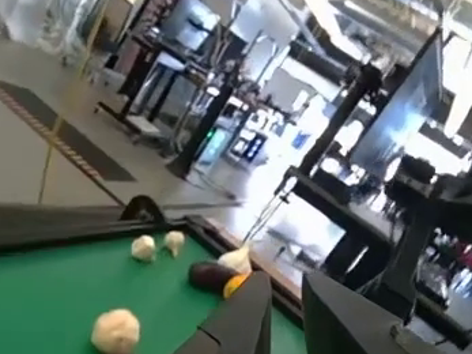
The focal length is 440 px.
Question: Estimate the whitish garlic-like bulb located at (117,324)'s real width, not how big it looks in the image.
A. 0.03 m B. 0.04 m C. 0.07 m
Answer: B. 0.04 m

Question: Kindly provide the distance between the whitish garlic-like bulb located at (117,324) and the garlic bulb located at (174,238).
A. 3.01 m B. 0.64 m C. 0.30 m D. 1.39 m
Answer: C. 0.30 m

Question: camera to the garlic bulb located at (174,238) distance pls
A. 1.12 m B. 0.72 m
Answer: B. 0.72 m

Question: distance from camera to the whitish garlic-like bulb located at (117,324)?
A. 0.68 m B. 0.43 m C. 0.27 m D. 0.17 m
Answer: B. 0.43 m

